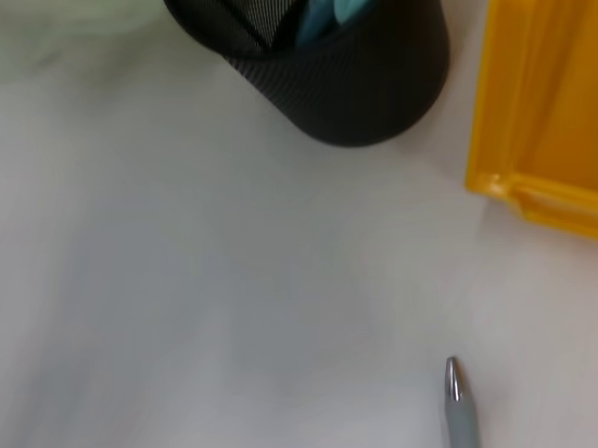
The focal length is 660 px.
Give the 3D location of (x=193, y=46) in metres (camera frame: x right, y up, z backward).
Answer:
(-0.051, 0.086, -0.322)

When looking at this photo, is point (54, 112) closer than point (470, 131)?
No

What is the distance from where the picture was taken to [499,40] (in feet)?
0.653

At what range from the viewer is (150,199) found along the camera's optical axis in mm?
316

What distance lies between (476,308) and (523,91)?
0.087m

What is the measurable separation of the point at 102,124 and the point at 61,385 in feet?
0.422

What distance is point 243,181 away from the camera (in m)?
0.302

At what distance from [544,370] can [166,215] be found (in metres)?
0.178

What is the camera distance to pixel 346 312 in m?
0.277

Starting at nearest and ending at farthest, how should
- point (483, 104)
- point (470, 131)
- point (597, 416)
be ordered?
point (483, 104) < point (597, 416) < point (470, 131)

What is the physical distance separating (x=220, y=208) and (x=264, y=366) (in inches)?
2.93

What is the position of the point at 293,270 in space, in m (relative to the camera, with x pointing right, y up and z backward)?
(-0.002, -0.021, -0.288)

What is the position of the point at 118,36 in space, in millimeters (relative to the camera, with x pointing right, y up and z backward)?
(-90, 94, -336)

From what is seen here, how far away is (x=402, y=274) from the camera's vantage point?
27.3 centimetres

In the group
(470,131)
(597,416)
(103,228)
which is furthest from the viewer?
(103,228)

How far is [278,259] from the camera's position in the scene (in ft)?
0.954

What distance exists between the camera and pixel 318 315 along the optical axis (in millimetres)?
281

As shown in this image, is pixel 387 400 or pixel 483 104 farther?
pixel 387 400

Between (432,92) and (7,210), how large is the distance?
0.721 feet

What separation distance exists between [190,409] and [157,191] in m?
0.103

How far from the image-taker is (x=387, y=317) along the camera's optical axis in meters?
0.272

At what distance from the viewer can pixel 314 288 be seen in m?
0.283
